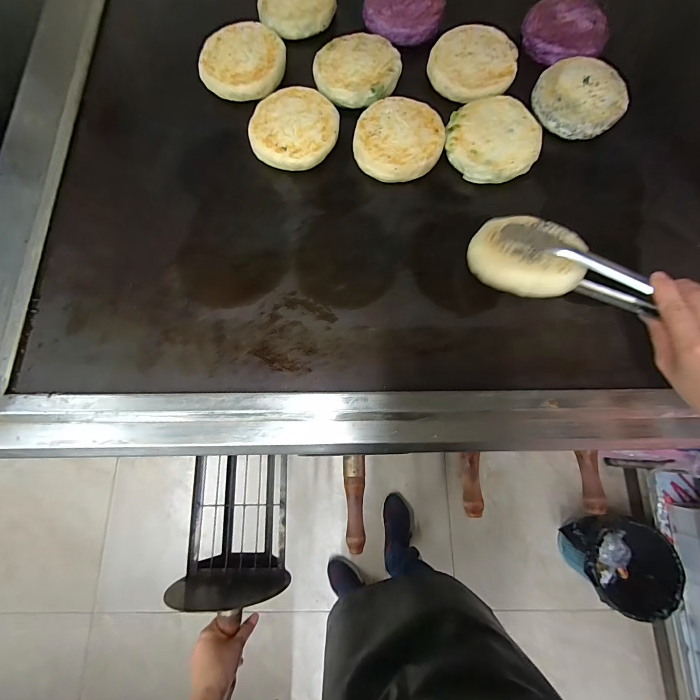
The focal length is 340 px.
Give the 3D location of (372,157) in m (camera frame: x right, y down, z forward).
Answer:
(0.029, -0.249, 0.443)

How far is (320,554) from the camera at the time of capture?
3.949 feet

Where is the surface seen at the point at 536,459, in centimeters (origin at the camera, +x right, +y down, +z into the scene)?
(67.2, 39.7, 123.8)

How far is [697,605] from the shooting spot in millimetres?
943

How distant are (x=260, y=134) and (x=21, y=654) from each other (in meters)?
1.86

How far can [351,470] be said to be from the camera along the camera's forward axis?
57.3 centimetres

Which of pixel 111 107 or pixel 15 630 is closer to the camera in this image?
pixel 111 107

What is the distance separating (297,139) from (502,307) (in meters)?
0.34

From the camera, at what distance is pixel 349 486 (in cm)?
56.8

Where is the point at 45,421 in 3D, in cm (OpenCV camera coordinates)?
(-34.4, 8.0, 38.7)

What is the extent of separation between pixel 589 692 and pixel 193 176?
70.20 inches

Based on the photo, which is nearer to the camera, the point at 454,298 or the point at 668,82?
the point at 454,298

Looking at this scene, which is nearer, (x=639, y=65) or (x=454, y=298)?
(x=454, y=298)

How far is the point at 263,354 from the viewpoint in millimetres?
404

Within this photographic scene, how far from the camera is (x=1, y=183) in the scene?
1.553 ft

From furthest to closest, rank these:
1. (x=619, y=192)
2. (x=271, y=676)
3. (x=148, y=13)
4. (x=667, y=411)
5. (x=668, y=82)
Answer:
(x=271, y=676), (x=148, y=13), (x=668, y=82), (x=619, y=192), (x=667, y=411)

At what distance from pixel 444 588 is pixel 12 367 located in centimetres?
88.3

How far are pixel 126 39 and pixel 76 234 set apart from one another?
35.5 centimetres

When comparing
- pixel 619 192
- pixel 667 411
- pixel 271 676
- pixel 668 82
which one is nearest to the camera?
pixel 667 411

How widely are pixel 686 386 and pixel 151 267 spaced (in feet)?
1.94

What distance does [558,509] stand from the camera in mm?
1190

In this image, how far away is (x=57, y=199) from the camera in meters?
0.46

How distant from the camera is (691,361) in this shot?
302mm
